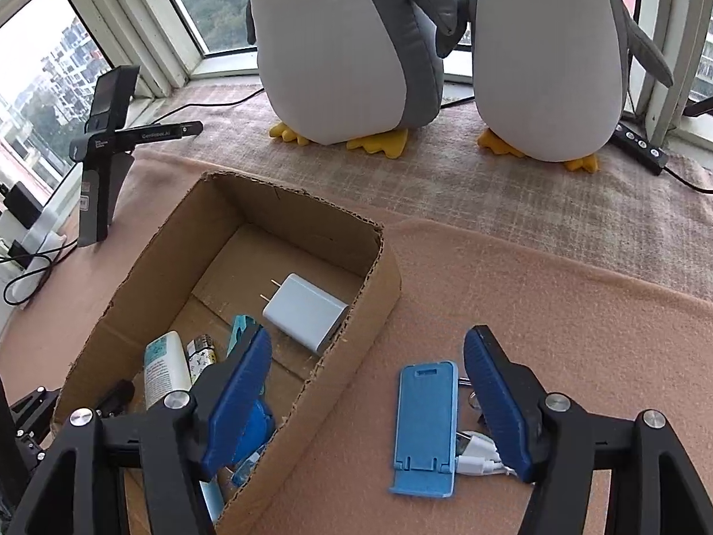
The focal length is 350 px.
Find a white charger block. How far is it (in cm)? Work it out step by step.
Location: (305, 311)
Edges: (288, 335), (319, 288)
Apparent size = √((319 - 288)² + (335 - 288)²) = 56 px
Real size ≈ 3.4 cm
Distance = focal length · real size / apparent size = 350 · 3.4 / 56 = 21.2 cm
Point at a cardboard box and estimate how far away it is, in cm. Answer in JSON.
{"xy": [238, 234], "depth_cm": 28.8}
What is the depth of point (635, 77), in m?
0.235
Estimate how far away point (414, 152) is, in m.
0.301
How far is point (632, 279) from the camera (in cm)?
18.6
